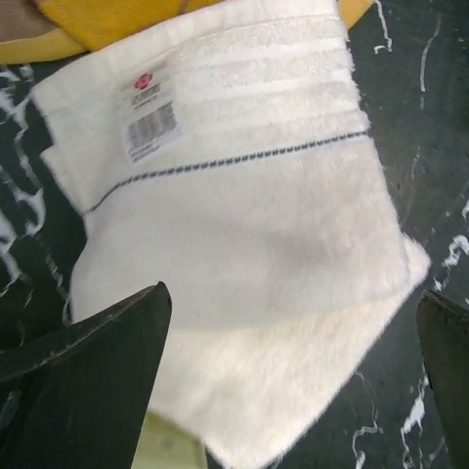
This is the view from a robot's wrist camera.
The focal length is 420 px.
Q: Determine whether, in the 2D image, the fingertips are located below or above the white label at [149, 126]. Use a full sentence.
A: The fingertips appear below the white label at [149, 126] in the 2D image.
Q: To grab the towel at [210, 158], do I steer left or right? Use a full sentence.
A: To grasp the towel at [210, 158], the jaws have to slide left.
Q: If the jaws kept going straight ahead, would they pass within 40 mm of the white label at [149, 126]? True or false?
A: False.
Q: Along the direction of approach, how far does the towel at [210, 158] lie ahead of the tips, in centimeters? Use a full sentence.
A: The approach depth from the fingertips to the towel at [210, 158] is about 6.4 cm.
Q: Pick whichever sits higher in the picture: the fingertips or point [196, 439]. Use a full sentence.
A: In the picture, the fingertips appear higher than point [196, 439].
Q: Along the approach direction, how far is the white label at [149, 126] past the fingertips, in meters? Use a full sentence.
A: The remaining forward travel before the fingers are even with the white label at [149, 126] is 0.070 m.
